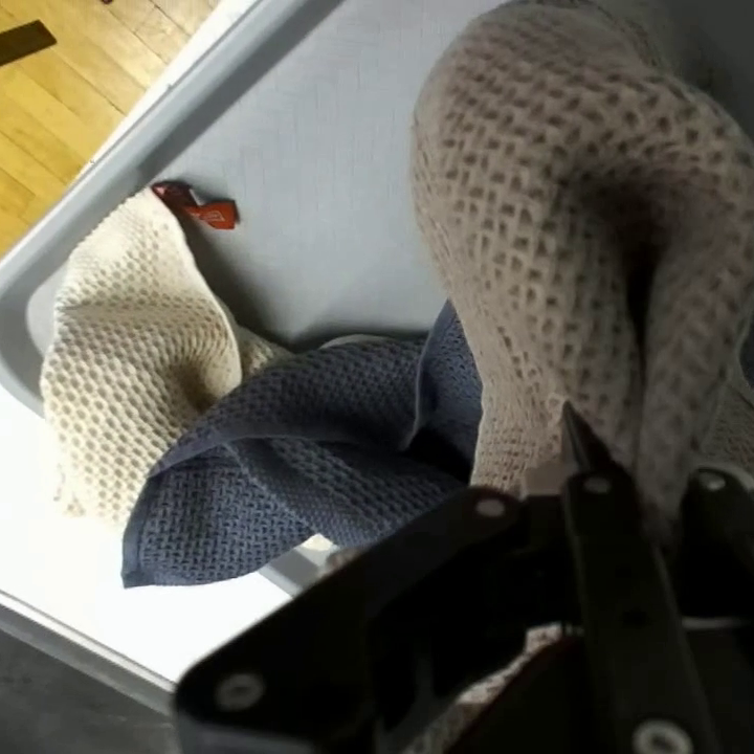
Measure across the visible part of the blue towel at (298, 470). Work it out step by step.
Actual size ≈ 7.6 cm
Edge pixels: (264, 369), (319, 532)
Size in the image = √((319 − 264)² + (532 − 369)²) = 172 px
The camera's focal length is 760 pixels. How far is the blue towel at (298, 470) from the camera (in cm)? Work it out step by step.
Depth = focal length × actual size ÷ size in the image = 760 × 7.6 ÷ 172 = 33.6 cm
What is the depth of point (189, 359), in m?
0.347
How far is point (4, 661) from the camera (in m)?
0.817
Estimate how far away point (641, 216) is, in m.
0.137
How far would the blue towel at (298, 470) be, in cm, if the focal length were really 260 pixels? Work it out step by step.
Depth = focal length × actual size ÷ size in the image = 260 × 7.6 ÷ 172 = 11.5 cm
